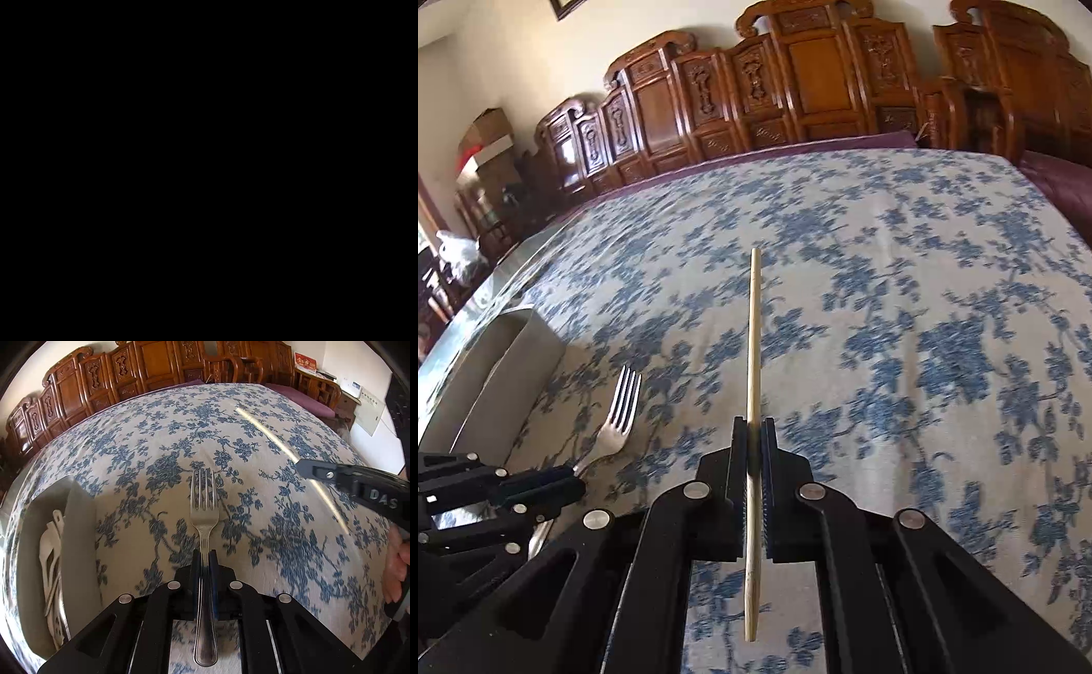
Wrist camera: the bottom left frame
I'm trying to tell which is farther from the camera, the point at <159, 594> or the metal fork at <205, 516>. metal fork at <205, 516>
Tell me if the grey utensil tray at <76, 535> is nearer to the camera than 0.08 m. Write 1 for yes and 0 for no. 0
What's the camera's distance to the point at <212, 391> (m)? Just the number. 0.377
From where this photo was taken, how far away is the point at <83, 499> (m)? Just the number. 0.142
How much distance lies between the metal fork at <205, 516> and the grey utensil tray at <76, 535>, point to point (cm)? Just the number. 13.0
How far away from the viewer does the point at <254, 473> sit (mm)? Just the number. 185
